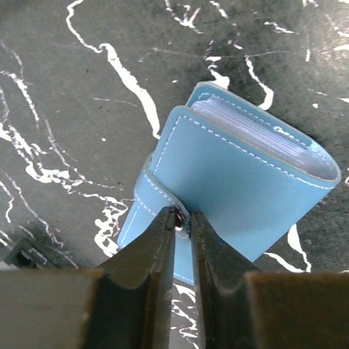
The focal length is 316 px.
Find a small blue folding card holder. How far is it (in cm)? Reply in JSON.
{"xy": [241, 174], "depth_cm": 12.9}
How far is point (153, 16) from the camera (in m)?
0.13
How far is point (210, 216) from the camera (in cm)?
14.7
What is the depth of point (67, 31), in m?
0.14
